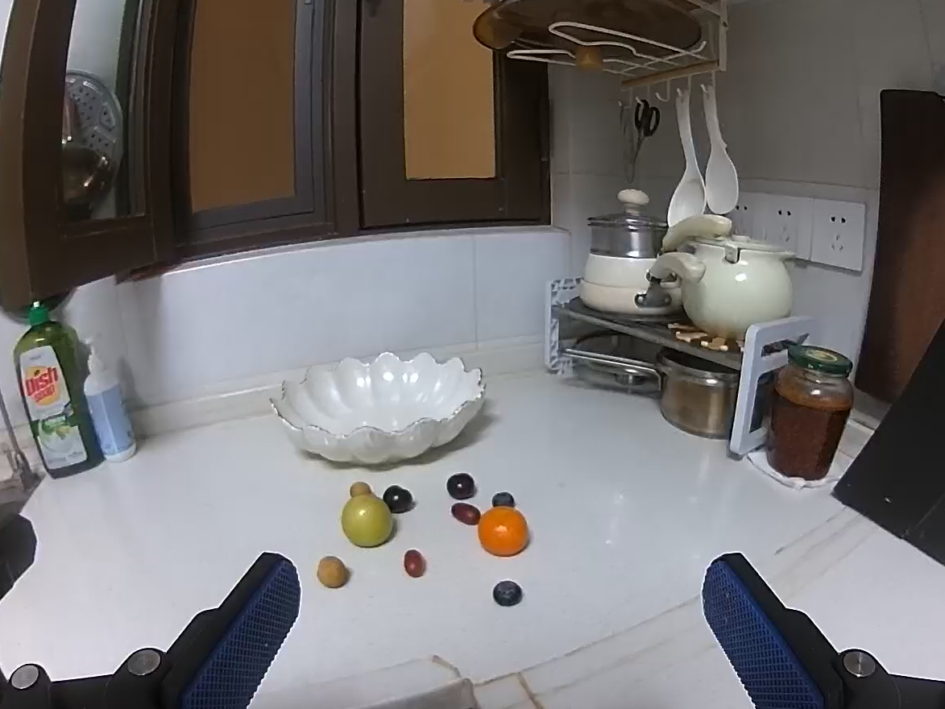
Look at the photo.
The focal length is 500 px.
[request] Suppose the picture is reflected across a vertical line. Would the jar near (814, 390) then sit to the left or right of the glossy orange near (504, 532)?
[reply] Left
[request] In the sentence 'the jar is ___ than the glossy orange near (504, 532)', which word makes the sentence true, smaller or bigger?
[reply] Bigger
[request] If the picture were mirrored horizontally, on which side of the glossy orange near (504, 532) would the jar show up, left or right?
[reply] Left
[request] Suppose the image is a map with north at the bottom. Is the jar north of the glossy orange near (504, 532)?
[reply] No
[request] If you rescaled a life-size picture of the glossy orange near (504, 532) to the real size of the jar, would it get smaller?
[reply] No
